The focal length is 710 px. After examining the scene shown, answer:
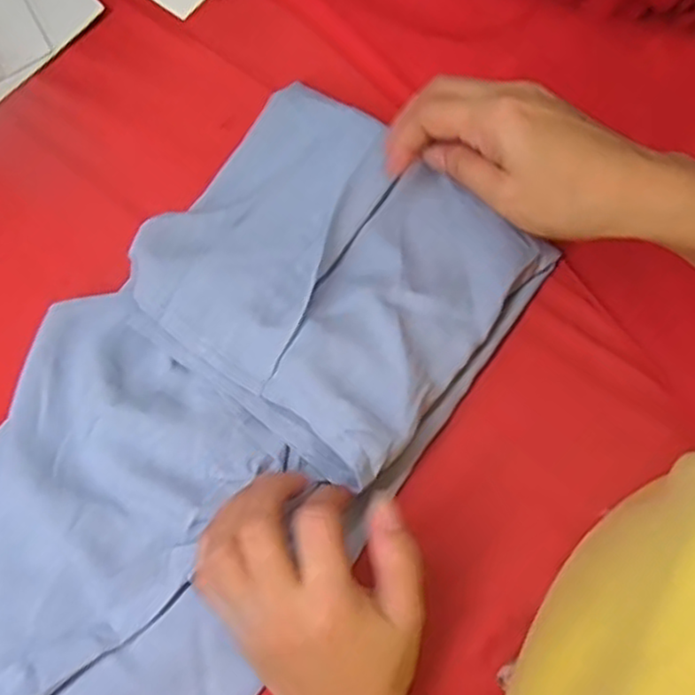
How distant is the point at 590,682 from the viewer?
0.272 meters

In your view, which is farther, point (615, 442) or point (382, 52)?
point (382, 52)

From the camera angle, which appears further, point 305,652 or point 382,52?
point 382,52

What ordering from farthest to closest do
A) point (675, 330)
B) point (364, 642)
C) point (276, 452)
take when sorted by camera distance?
1. point (675, 330)
2. point (276, 452)
3. point (364, 642)

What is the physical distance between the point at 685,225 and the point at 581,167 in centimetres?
5.3

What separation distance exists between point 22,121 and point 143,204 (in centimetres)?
9.9

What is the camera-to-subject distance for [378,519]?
320 mm

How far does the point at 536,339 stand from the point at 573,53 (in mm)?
194

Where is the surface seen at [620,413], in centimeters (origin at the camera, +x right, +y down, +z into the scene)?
(15.6, 3.7, 41.8)

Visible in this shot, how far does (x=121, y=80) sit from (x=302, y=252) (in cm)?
18.0

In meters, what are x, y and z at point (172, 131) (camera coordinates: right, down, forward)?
(-0.114, -0.141, 0.451)

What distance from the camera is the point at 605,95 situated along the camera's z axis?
0.469 meters

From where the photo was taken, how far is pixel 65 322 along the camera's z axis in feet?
1.347

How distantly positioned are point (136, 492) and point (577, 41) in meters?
0.388

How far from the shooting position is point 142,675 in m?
0.368

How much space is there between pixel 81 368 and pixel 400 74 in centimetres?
27.4

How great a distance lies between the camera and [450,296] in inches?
15.91

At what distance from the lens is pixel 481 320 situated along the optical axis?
1.321ft

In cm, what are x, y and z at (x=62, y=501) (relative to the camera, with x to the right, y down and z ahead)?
(-15.3, 8.2, 37.9)

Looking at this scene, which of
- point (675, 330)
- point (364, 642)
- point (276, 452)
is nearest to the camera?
point (364, 642)

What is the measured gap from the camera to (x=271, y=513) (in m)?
0.318

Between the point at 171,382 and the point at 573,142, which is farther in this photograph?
the point at 171,382

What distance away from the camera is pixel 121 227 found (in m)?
0.435
